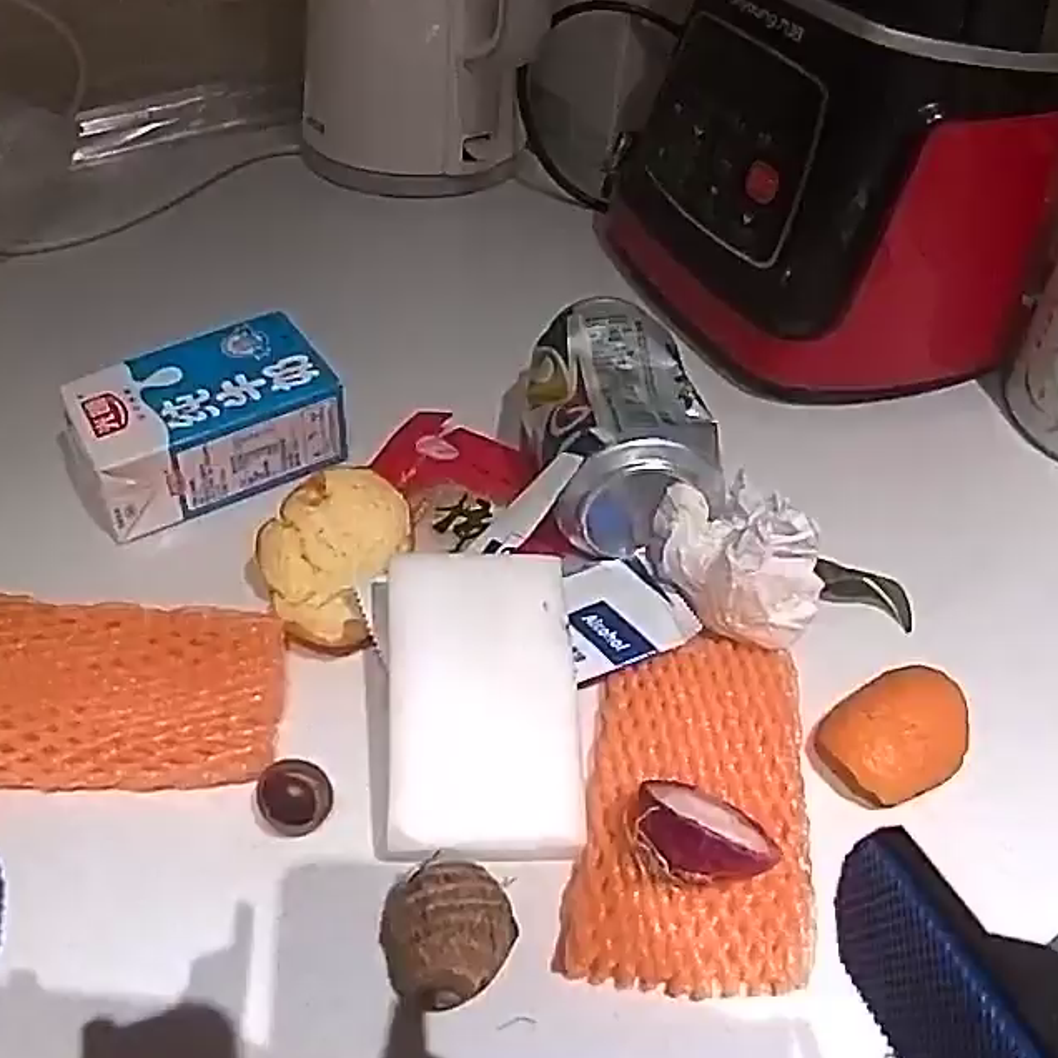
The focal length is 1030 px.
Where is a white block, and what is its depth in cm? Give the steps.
Position in the image: (483, 699)
Opposite edges: (390, 709), (578, 703)
Apparent size = sqrt((578 - 390)**2 + (709 - 703)**2) = 188 px
Actual size ~ 6.0 cm
Distance = focal length * actual size / apparent size = 1030 * 6.0 / 188 = 32.9 cm
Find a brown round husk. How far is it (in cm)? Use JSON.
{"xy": [446, 932], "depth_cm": 27.4}
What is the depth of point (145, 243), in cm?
57.2
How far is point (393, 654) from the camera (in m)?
0.34
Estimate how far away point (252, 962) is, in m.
0.29
